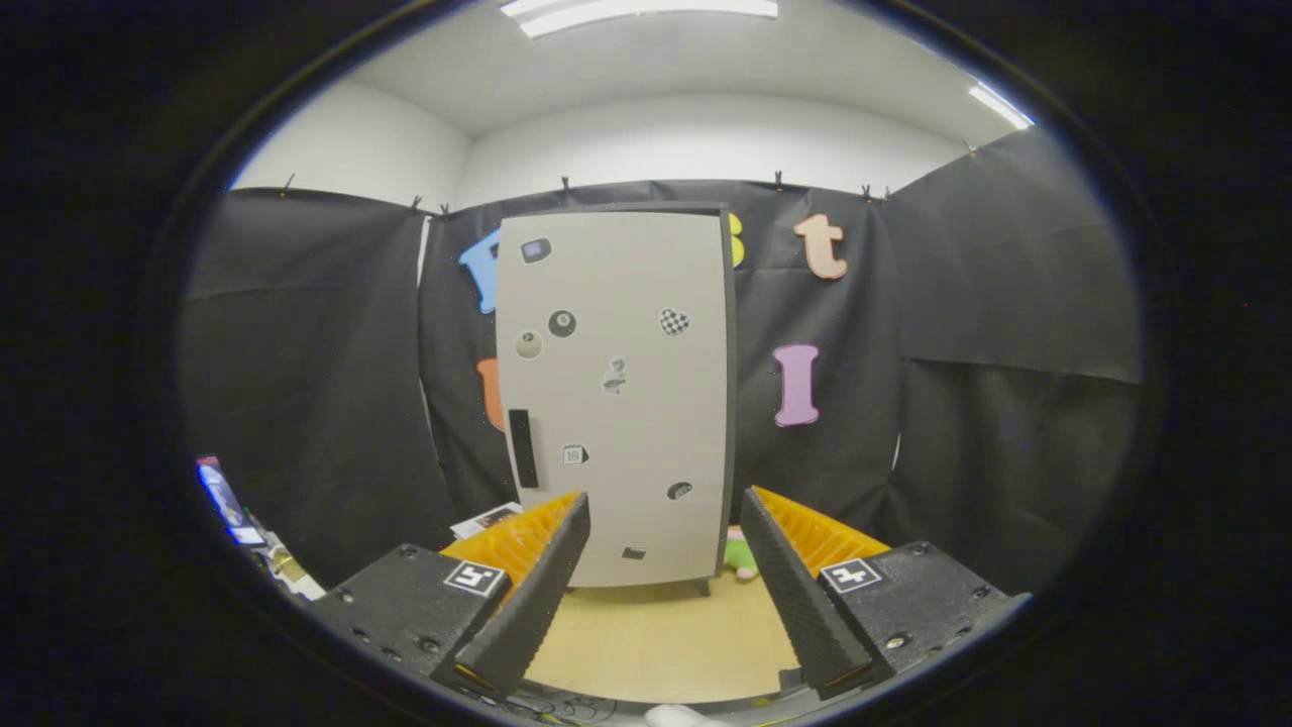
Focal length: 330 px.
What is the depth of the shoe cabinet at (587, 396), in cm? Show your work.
Physical size ≈ 33.2 cm
Endpoints: (500, 398), (732, 395)
Size in the image = √((732 - 500)² + (398 - 395)²) = 232 px
Depth = focal length × physical size / size in the image = 330 × 33.2 / 232 = 47.2 cm
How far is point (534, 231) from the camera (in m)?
0.41
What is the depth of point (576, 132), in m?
1.05
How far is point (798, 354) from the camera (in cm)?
99.0
